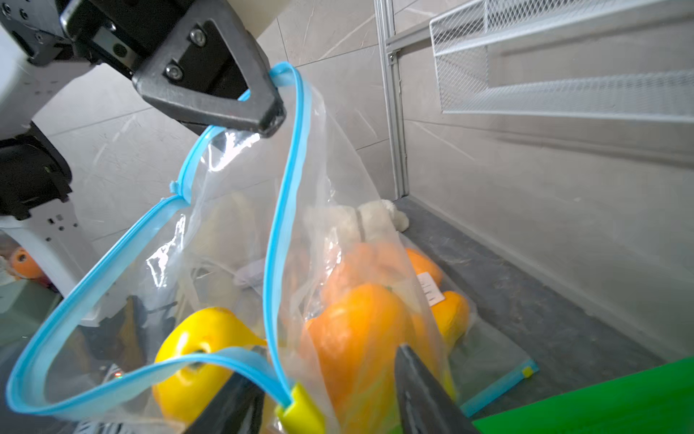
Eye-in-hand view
Input: Distance from the jaw tips to the bag seen at (490, 364) along the approach axis?
Output: Still 147 mm.
Input: which direction should the robot hand go, and how much, to face the bag seen at (490, 364) straight on
Output: 206 mm to the right and 219 mm down, then it's aligned.
